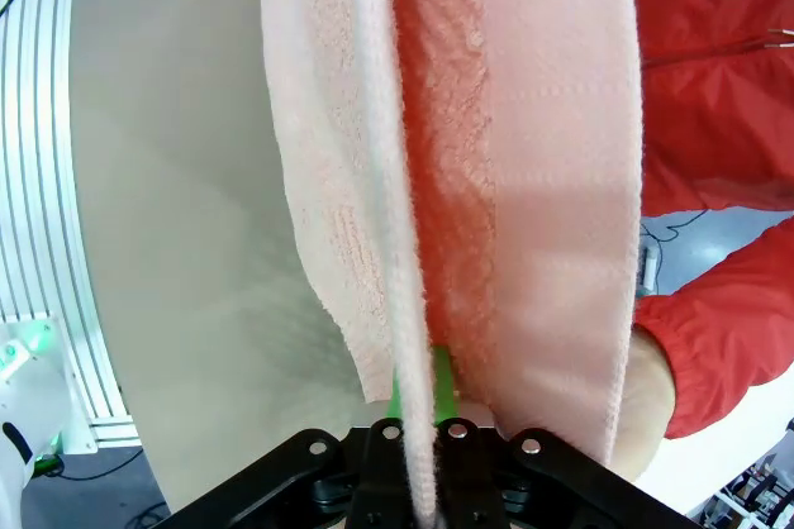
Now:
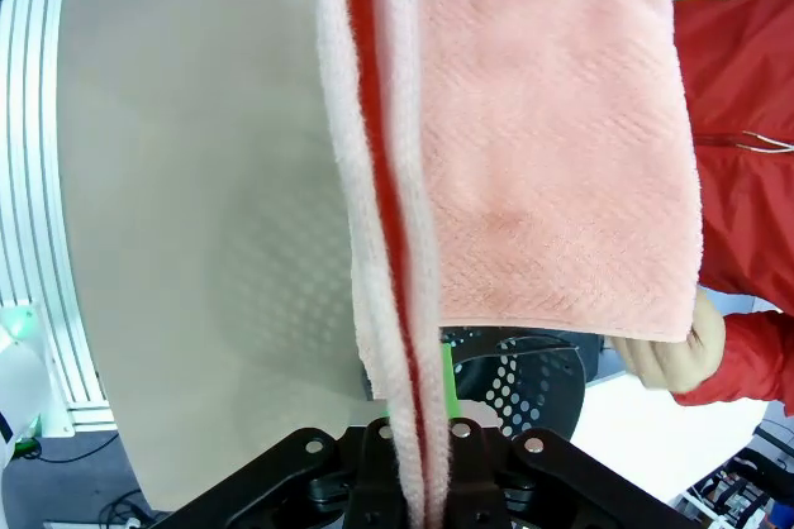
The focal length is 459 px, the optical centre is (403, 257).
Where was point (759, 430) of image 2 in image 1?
[792, 425]
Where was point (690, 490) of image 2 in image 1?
[723, 488]
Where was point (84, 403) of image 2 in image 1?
[107, 418]
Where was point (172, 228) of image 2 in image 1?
[195, 234]
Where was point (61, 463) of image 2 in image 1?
[85, 480]
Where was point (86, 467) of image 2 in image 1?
[111, 481]
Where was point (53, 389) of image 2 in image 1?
[74, 404]
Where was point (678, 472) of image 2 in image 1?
[713, 471]
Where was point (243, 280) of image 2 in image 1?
[272, 287]
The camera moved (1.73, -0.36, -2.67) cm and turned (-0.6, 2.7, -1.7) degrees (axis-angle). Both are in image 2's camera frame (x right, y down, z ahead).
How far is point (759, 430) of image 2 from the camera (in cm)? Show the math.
In image 1: (792, 425)
Lens distortion: too large to triangulate
Depth: about 132.9 cm
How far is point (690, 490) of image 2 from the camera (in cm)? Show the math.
In image 1: (723, 488)
Lens distortion: too large to triangulate
Depth: about 292.6 cm
